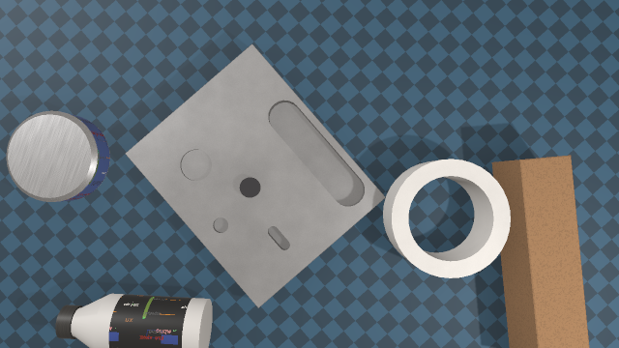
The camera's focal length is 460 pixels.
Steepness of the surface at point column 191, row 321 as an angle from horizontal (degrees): 31
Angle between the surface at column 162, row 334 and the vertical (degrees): 86
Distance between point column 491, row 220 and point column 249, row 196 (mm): 221
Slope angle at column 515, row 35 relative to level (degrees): 0
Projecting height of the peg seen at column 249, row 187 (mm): 7
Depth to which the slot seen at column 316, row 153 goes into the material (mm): 13
